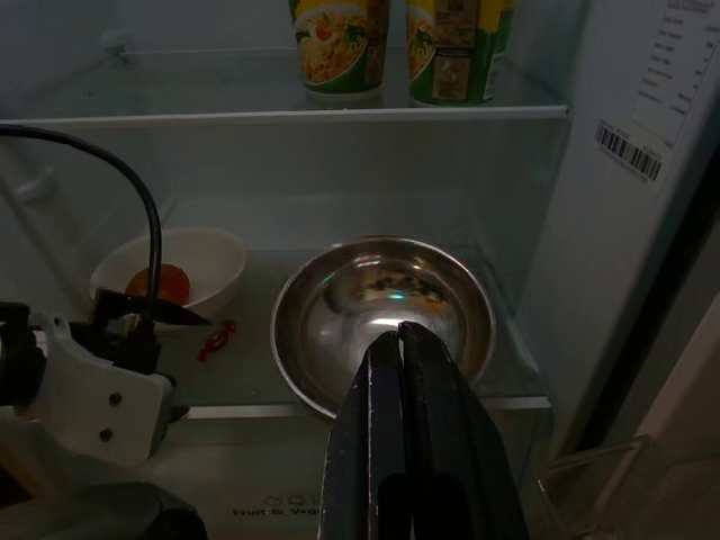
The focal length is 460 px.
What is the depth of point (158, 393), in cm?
22.1
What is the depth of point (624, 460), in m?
0.222
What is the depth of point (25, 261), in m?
0.395
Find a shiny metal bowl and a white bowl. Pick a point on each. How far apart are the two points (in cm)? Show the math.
Shiny metal bowl: pixel (448, 300), depth ≈ 40.8 cm
White bowl: pixel (210, 255), depth ≈ 50.1 cm
Difference across the image ≈ 24.6 cm
Depth difference = 50.1 - 40.8 = 9.3 cm
Distance = sqrt(difference across the image^2 + depth difference^2) = sqrt(24.6^2 + 9.3^2) = 26.3 cm
